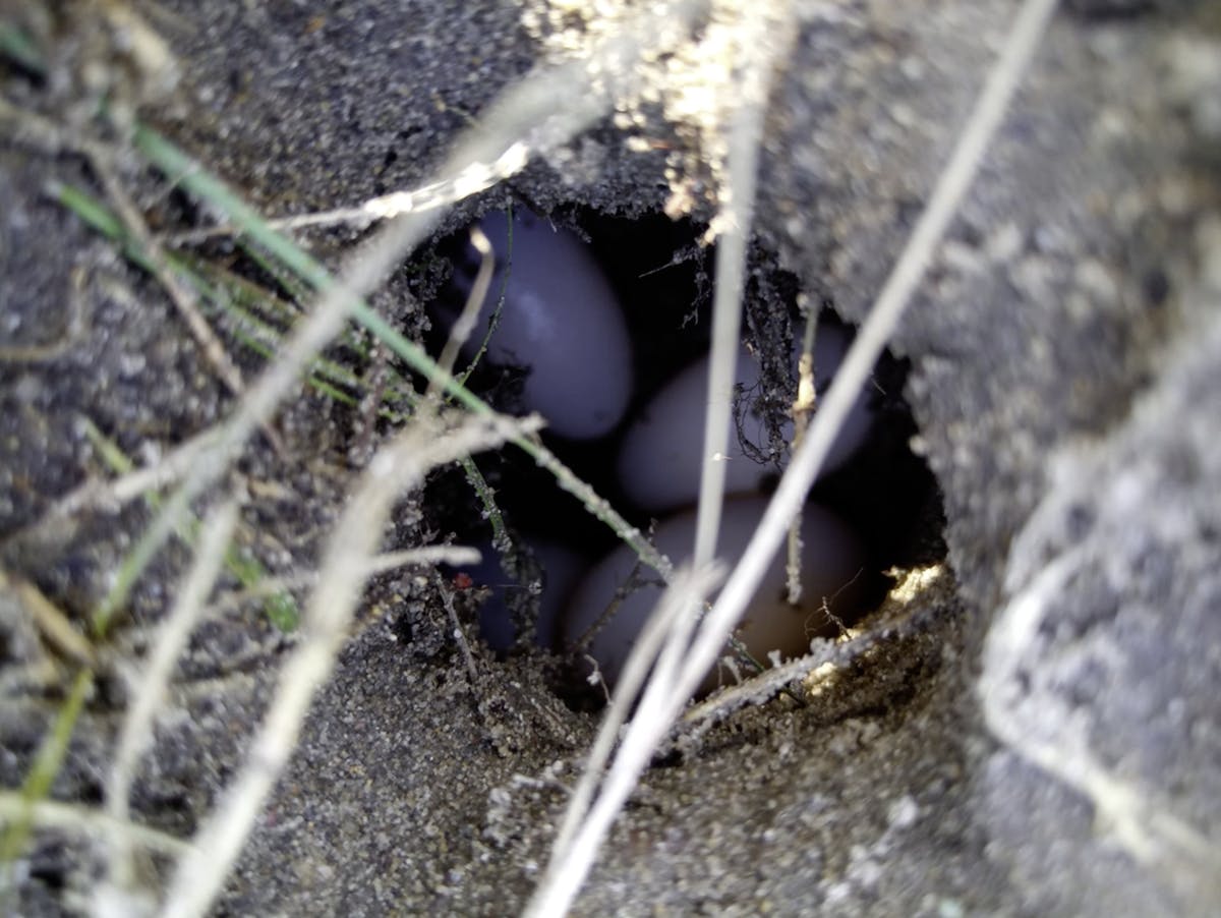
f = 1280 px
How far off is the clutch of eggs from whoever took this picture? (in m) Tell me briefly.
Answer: Looks like 0.15 meters.
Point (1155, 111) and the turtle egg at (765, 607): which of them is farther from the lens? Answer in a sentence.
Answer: The turtle egg at (765, 607) sits farther back.
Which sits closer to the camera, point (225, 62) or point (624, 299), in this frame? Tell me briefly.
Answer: Closer: point (225, 62)
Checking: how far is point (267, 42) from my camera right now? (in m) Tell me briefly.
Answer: 0.09 meters from the camera.
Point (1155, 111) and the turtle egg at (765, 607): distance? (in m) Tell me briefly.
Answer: Best guess: 0.07 meters.
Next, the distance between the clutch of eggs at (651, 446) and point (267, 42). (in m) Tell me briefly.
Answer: 0.07 meters
